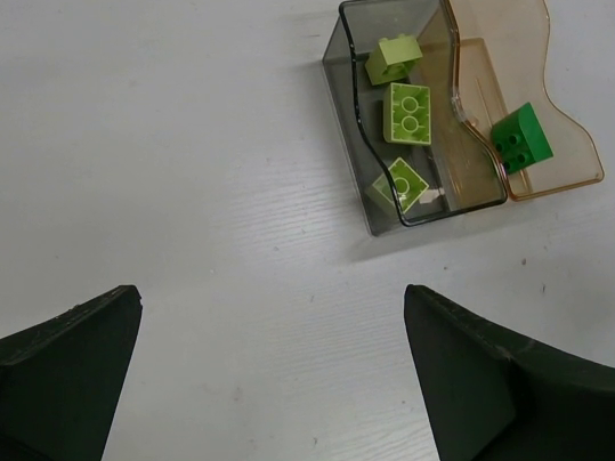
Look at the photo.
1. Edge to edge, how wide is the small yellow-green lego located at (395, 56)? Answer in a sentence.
The true width of the small yellow-green lego located at (395, 56) is 4.3 cm.
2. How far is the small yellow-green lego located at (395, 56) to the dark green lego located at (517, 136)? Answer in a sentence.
The 3D distance between the small yellow-green lego located at (395, 56) and the dark green lego located at (517, 136) comes to 11.3 cm.
